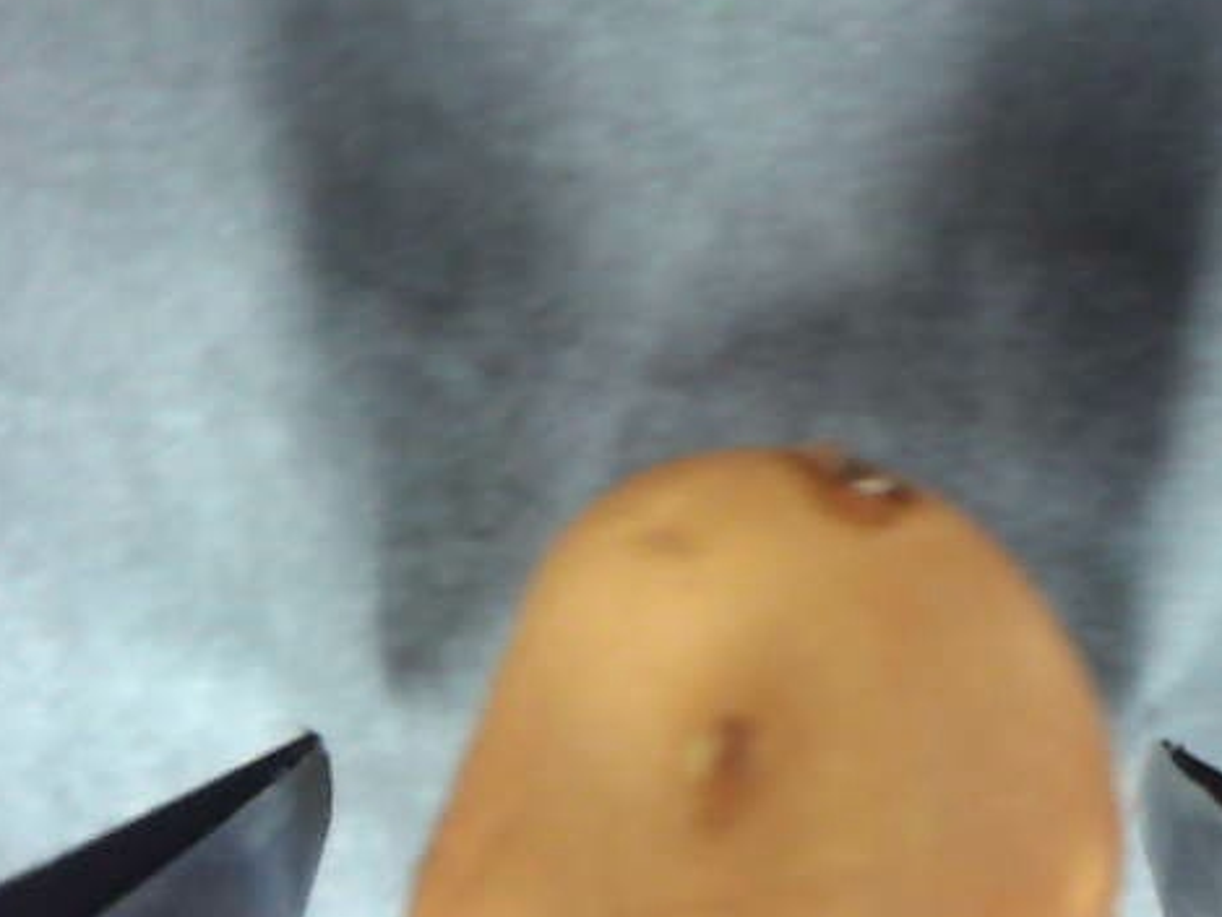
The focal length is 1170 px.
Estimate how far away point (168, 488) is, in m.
0.140
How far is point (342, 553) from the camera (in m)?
0.142
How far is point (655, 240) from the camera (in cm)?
12.3
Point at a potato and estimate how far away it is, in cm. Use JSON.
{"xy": [782, 808], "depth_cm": 9.8}
